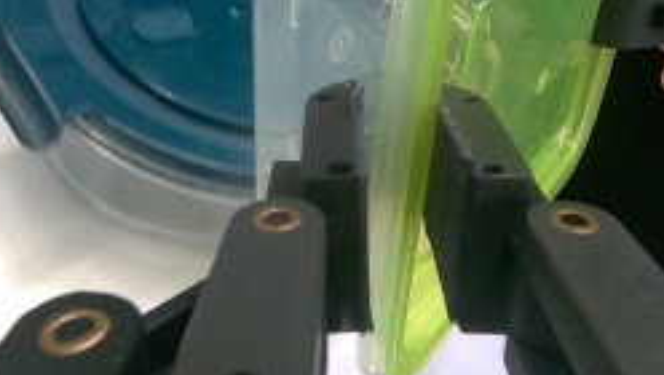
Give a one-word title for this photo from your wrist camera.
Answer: Grasping
If I'm looking through this camera, how far away is the spot at pixel (502, 162)? A rough figure will do.
Answer: 8 centimetres.
How far does the spot at pixel (563, 223) lie from the point of view of this shot? A rough figure will do.
Answer: 8 centimetres.
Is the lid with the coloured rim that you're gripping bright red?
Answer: No, it's lime green.
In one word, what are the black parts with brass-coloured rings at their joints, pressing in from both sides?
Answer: Gripper
camera to the spot at pixel (574, 22) distance pls
A rough figure will do.
Answer: 19 centimetres.
Please report the distance between the lens and the blue-lidded container @ (137, 52). A rough figure will do.
Answer: 18 centimetres.
